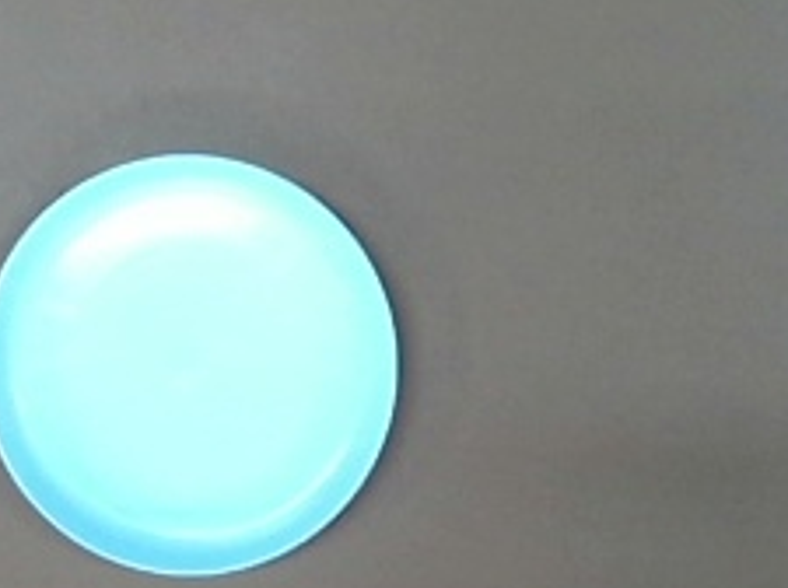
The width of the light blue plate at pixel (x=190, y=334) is 18.5 centimeters.
